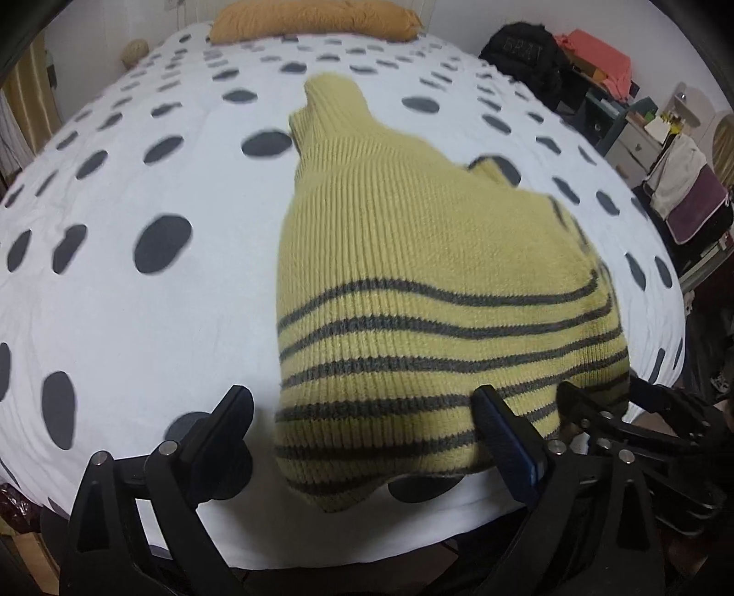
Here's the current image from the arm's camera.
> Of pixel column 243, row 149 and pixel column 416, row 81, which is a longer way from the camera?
pixel column 416, row 81
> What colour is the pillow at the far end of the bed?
Orange-brown
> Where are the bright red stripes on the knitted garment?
The stripes on the knitted garment are dark grey, not bright red.
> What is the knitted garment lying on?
The knitted garment is lying on a bed with a spotted sheet.
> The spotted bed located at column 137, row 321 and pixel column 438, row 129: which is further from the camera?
pixel column 438, row 129
